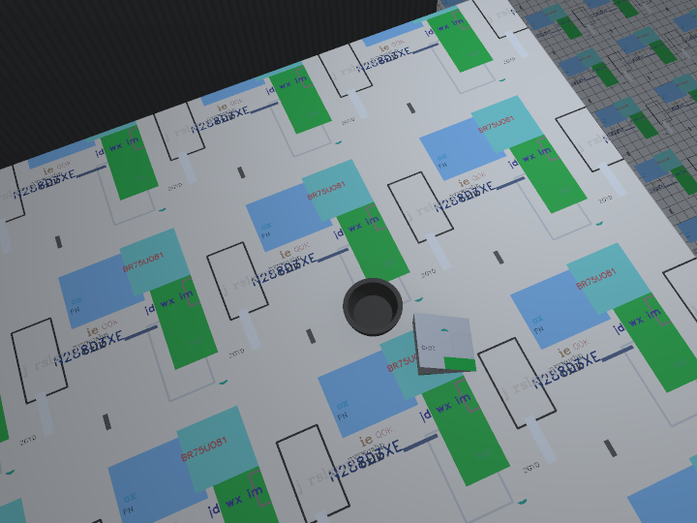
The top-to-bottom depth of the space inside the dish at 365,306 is 23 millimetres.
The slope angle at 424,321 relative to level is 28 degrees.
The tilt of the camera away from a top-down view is 25 degrees.
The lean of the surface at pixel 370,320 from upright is 90 degrees.
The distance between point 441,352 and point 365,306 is 92 millimetres.
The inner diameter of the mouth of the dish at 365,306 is 49 millimetres.
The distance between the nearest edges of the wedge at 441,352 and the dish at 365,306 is 11 millimetres.
